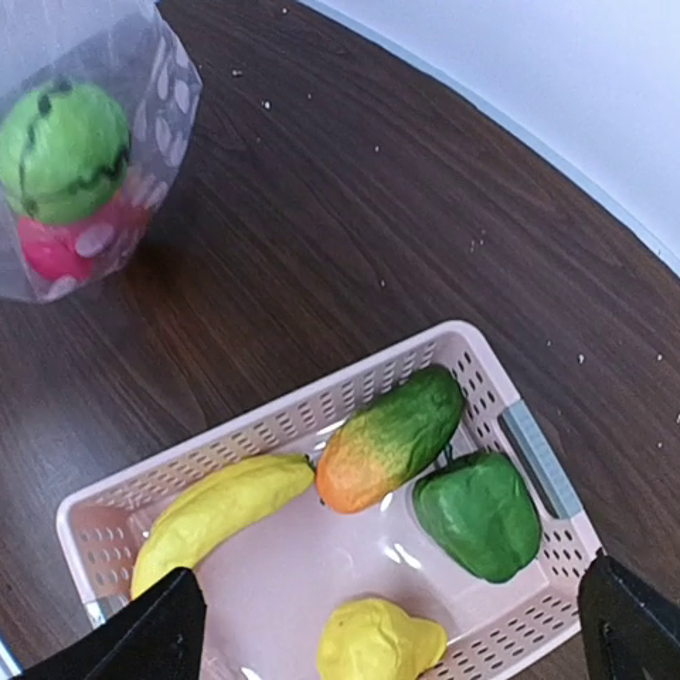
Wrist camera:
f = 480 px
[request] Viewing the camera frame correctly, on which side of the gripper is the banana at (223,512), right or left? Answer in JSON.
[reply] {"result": "left"}
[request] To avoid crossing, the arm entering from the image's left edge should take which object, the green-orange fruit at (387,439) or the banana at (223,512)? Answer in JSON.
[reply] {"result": "the banana"}
